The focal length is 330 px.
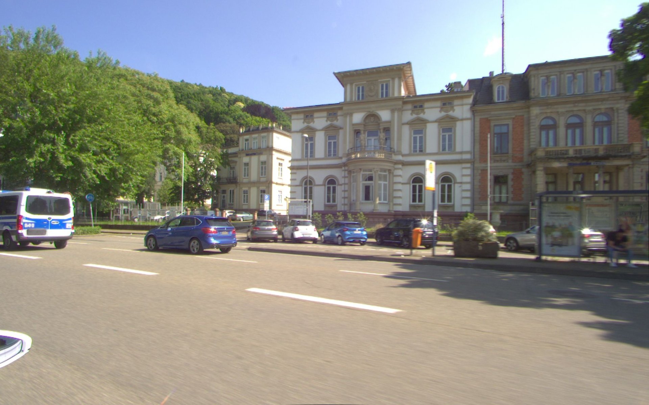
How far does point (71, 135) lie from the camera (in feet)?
80.0

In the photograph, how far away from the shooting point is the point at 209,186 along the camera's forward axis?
51.1m

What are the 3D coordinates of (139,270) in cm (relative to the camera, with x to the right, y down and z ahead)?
(-474, 152, 847)

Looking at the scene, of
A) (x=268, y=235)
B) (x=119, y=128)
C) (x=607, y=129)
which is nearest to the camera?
(x=268, y=235)

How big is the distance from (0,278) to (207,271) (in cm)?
432

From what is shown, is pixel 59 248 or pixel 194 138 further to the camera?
pixel 194 138

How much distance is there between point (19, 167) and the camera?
21901mm

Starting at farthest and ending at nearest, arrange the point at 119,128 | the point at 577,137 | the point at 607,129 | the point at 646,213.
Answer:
1. the point at 577,137
2. the point at 607,129
3. the point at 119,128
4. the point at 646,213

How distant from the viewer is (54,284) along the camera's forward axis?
6738 mm

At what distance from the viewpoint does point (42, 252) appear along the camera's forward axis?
1265cm

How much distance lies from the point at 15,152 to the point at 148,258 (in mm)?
24262

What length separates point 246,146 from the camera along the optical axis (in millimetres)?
54259

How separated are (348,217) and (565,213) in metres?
16.0

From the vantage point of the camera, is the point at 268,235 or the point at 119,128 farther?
the point at 119,128

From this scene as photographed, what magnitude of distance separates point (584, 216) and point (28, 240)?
21065 millimetres

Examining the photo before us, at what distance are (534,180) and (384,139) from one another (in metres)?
12.6

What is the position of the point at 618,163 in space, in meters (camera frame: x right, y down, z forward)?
(20.55, -3.07, 23.26)

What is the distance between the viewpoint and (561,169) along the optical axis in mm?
26109

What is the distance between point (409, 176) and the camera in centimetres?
3031

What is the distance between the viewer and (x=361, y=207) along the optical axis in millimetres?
29108

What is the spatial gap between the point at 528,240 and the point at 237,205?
44.7 m

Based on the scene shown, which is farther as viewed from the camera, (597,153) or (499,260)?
(597,153)

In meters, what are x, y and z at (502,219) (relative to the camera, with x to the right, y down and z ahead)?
(14.86, 0.84, 27.83)
